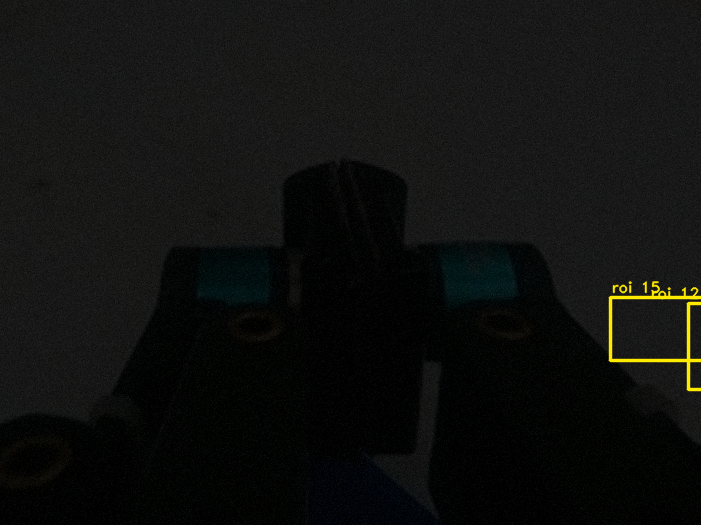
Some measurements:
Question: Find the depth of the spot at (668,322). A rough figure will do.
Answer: 218 mm

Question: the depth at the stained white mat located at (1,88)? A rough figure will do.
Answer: 291 mm

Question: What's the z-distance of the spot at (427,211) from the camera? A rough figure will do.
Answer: 244 mm

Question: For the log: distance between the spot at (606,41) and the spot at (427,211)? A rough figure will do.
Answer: 118 mm

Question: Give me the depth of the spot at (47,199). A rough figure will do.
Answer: 253 mm

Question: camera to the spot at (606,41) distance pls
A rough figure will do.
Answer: 290 mm

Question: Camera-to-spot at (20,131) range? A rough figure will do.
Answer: 275 mm

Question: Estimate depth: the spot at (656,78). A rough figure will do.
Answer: 276 mm

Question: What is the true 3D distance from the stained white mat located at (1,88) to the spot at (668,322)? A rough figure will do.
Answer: 286 mm

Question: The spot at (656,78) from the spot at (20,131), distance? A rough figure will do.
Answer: 264 mm

